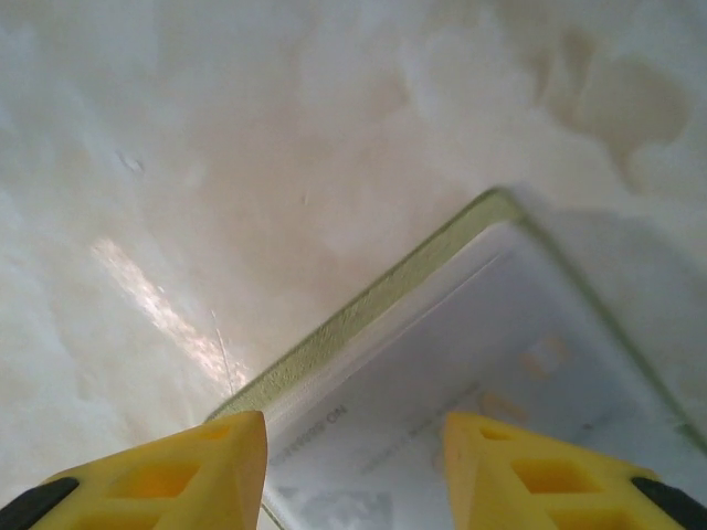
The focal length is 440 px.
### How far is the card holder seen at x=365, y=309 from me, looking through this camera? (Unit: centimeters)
Estimated at 11.5 cm.

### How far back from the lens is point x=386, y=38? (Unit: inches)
Roughly 4.4 in from the viewpoint.

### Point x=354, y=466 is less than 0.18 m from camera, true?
yes

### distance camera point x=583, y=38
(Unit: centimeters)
11.0 cm or so.

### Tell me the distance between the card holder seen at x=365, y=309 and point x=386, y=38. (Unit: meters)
I get 0.071 m.

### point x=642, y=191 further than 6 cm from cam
yes

